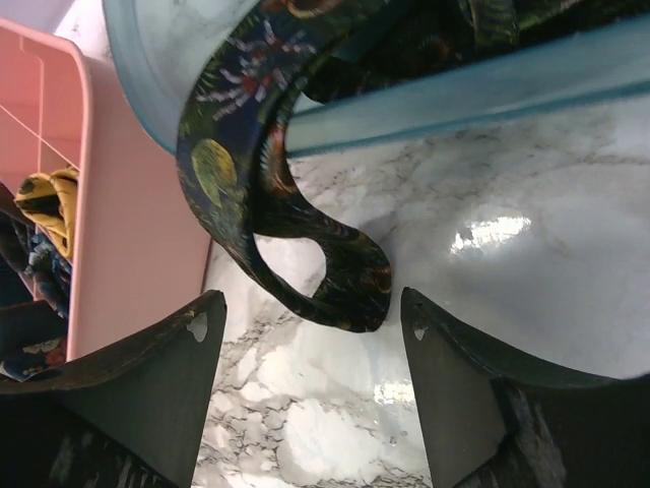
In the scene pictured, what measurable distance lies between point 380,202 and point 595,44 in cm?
11.8

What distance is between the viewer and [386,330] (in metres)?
0.181

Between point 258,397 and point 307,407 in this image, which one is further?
point 258,397

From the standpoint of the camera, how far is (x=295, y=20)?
0.100 m

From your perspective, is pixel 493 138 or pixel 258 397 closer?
pixel 493 138

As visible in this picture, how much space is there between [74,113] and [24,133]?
0.358 feet

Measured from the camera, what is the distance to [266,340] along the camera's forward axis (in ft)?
0.770

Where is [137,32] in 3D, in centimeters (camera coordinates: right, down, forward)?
(-7.4, -8.3, 15.4)

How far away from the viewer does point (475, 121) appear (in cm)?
7.3

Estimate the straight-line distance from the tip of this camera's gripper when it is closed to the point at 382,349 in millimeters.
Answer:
54

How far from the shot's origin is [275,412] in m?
0.235

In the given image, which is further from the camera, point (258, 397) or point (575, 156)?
point (258, 397)

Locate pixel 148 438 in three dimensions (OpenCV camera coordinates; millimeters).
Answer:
(-40, 43, 88)

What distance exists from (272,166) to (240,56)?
0.033 meters

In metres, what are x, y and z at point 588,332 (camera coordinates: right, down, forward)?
(0.087, 0.029, 0.131)

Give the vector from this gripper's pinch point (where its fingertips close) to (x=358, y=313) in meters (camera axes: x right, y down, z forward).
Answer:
(0.019, 0.009, 0.023)

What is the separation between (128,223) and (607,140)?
0.674 ft

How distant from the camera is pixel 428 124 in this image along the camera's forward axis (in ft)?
0.255

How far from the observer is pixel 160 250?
0.225 meters

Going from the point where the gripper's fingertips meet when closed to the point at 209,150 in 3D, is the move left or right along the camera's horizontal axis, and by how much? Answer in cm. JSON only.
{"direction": "left", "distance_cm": 2.6}

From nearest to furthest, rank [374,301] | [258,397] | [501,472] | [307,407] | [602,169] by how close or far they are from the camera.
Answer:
[501,472], [602,169], [374,301], [307,407], [258,397]

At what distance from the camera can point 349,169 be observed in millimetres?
187

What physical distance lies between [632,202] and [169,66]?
0.550 ft

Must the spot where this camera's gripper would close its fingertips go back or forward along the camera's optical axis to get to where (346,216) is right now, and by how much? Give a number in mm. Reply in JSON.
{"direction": "forward", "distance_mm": 41}

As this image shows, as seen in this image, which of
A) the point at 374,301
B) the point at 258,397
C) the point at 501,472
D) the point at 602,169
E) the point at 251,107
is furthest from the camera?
the point at 258,397

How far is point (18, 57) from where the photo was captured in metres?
0.251

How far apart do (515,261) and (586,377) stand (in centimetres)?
7.4
